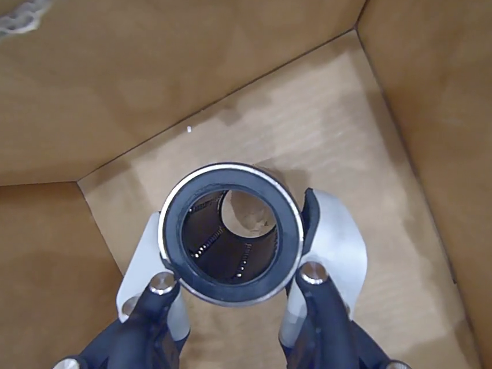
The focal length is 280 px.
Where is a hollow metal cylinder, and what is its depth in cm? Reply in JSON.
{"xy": [244, 212], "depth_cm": 18.5}
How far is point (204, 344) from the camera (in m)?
0.21
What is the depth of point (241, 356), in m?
0.20
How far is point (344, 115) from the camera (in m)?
0.17
